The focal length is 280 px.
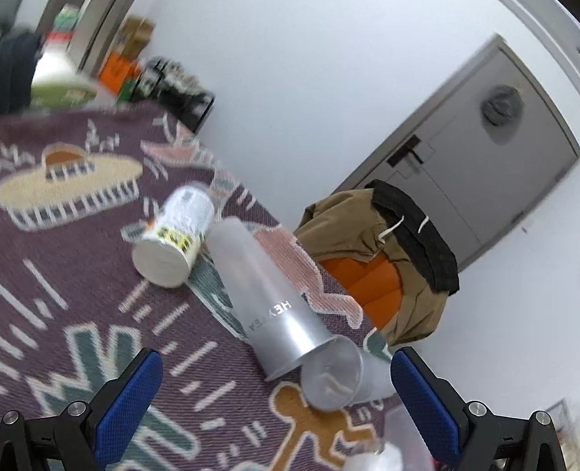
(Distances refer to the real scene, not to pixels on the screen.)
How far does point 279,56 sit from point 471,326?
181.9 centimetres

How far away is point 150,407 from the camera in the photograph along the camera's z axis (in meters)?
0.170

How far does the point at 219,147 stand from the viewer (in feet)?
5.953

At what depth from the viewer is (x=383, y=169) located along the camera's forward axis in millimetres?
1480

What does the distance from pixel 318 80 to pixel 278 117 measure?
0.348m

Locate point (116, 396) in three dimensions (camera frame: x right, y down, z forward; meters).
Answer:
(-0.055, 0.049, 0.064)

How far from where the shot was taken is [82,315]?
0.182 metres

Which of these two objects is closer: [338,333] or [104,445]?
[104,445]

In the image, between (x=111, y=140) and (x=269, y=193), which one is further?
(x=269, y=193)

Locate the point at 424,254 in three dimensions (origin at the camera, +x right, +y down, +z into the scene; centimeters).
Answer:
(46.5, 5.6, 87.3)

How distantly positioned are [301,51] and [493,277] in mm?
1655

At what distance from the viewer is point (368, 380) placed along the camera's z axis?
25.9 centimetres

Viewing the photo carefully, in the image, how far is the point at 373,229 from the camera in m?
0.919

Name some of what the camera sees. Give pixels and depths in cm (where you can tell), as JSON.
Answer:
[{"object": "small clear cup", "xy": [334, 380]}, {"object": "tall frosted cup", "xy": [267, 304], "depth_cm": 25.9}, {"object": "yellow label", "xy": [176, 241], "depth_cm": 23.4}]

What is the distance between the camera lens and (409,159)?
1407 millimetres

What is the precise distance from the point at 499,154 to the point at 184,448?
69.28 inches

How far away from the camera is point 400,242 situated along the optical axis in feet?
2.971

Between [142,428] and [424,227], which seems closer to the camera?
[142,428]
